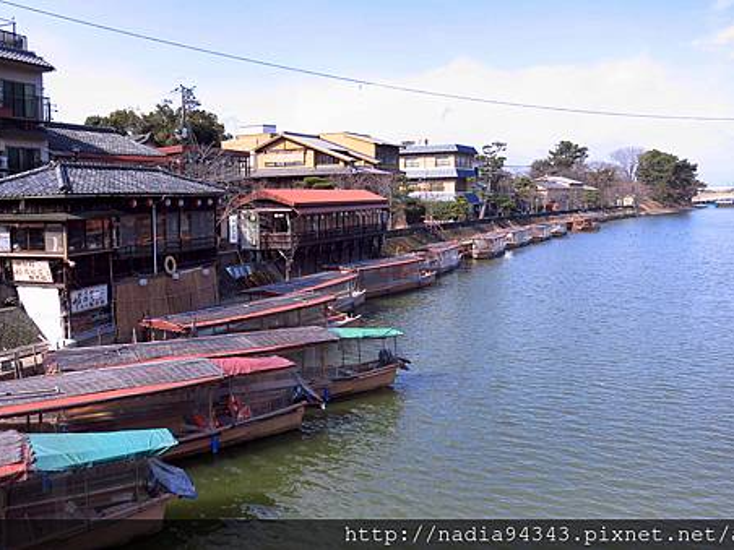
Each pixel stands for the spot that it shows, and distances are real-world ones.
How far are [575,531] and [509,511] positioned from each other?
158 cm

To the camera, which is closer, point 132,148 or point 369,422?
point 369,422

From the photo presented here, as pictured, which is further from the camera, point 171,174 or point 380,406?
point 171,174

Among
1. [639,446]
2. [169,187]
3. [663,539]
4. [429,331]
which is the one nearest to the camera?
[663,539]

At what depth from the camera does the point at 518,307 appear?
151ft

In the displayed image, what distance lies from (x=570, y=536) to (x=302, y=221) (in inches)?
1278

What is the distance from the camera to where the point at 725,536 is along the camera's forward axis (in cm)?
1745

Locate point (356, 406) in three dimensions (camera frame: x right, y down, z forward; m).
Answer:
(-0.37, 4.52, 26.01)

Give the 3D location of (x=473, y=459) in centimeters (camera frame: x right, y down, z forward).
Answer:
(296, 517, 2131)

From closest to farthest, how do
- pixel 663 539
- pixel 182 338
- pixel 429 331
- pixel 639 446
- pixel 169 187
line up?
pixel 663 539, pixel 639 446, pixel 182 338, pixel 169 187, pixel 429 331

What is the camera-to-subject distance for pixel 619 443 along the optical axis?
22.6m

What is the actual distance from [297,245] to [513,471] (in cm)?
2781

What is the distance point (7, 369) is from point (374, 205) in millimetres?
38713

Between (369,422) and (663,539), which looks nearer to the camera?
(663,539)

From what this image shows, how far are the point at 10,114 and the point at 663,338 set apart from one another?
32860 millimetres

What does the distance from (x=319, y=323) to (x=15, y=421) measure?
17742mm

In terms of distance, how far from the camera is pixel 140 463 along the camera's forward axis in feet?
52.6

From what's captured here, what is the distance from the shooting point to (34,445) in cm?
1424

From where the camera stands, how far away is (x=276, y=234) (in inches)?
1788

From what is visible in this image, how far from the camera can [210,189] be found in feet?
111

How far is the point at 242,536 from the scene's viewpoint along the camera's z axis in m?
16.8

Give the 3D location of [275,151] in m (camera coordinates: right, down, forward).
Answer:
(-9.63, -12.94, 78.75)

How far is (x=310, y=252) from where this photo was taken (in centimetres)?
5012
